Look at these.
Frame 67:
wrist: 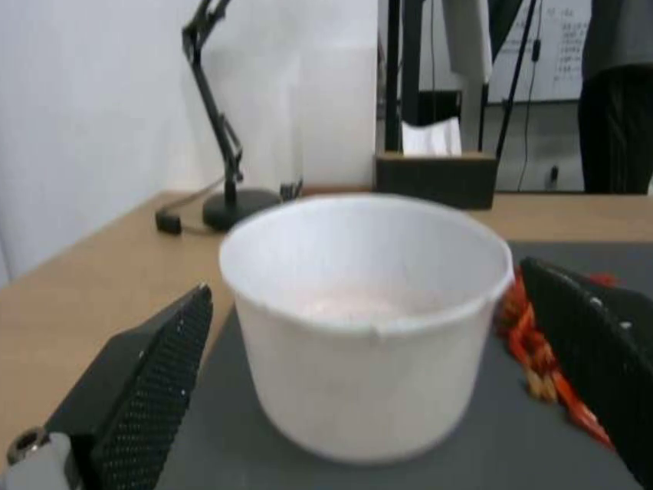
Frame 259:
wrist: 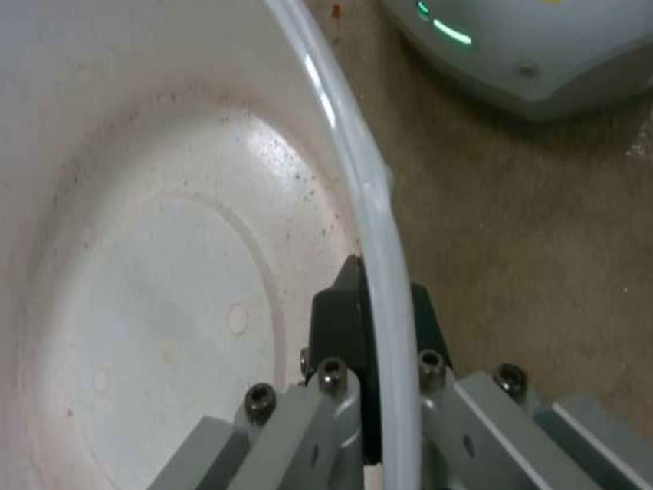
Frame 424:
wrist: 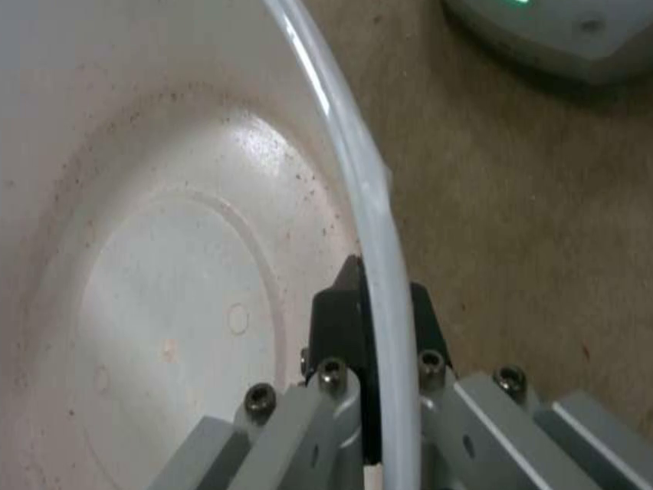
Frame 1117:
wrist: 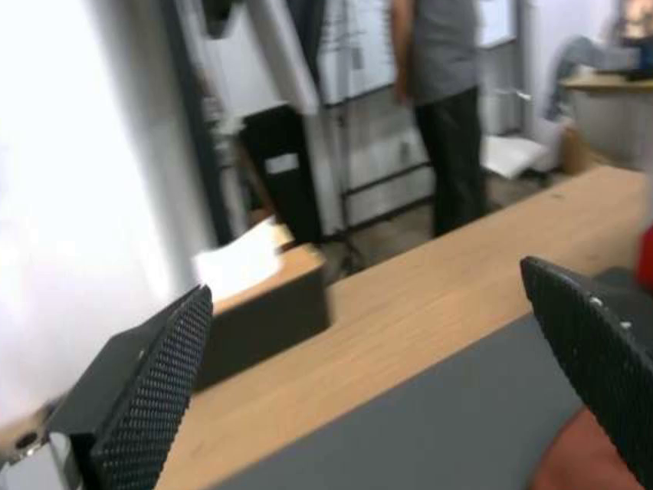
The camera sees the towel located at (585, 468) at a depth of 30 cm.
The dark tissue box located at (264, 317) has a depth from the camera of 50 cm.
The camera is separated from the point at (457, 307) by 51 cm.
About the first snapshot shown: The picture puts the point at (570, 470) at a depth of 24 cm.
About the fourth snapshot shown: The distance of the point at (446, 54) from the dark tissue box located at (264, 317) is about 105 cm.
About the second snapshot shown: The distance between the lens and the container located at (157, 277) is 20 cm.
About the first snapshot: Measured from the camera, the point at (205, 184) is 91 cm away.
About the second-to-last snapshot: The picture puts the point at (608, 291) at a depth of 56 cm.
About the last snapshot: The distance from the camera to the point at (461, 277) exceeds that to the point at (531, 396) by 18 cm.
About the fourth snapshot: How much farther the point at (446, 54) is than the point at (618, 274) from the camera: 75 cm.
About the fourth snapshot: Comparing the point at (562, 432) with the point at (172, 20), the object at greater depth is the point at (172, 20).
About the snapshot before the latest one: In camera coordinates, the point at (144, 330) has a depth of 20 cm.
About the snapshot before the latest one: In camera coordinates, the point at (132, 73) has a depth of 20 cm.
